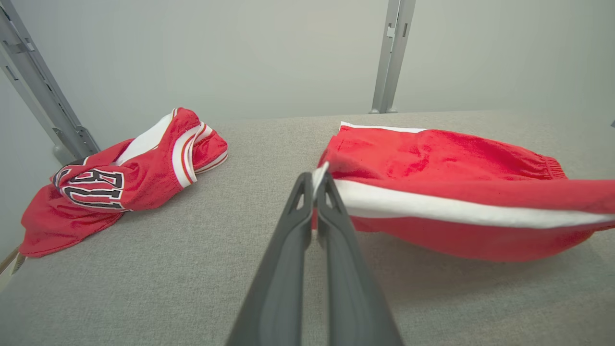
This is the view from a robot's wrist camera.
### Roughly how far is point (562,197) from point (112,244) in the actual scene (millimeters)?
392 millimeters

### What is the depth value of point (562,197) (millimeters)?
131 millimeters

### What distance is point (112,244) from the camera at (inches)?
10.0 inches

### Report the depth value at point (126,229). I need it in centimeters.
26.8 centimeters

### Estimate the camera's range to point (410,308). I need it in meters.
0.204 meters

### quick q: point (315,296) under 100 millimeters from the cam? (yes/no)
no

